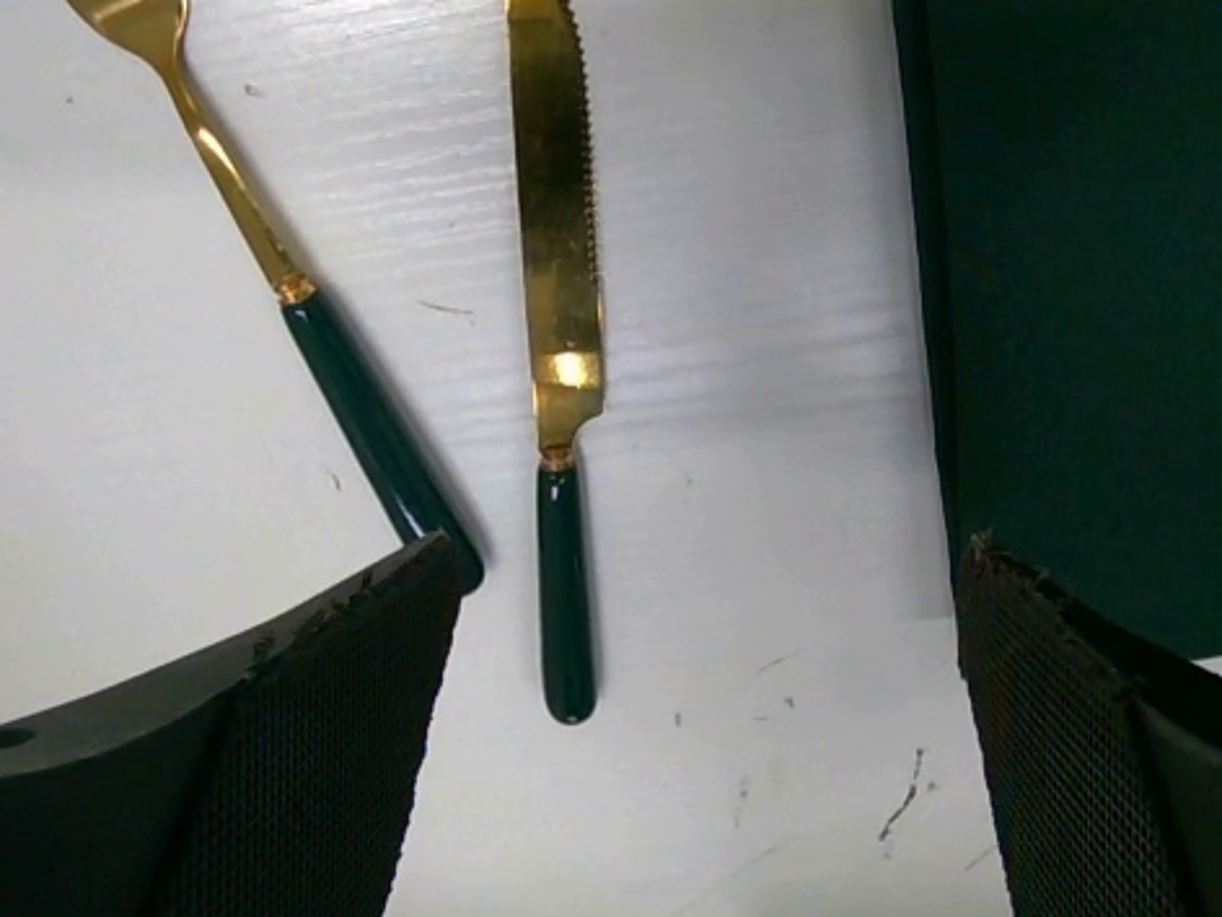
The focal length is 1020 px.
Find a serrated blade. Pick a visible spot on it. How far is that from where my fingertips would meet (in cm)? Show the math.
Where the fingertips would meet: at (701, 550), depth ~ 14.9 cm
Serrated blade: at (550, 84), depth ~ 19.9 cm
Ahead = object depth - fingertip depth = 19.9 - 14.9 = 5.0 cm
Right of the fingertips ~ -3.2 cm
Down from the fingertips ~ -8.6 cm
Straight-line distance = sqrt(ahead**2 + right**2 + down**2) = sqrt(5.0**2 + (-3.2)**2 + (-8.6)**2) = 10.4 cm
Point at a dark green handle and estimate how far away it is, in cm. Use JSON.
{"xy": [568, 628], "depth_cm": 26.2}
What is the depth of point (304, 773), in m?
0.099
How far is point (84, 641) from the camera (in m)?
0.270
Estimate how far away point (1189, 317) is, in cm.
22.2
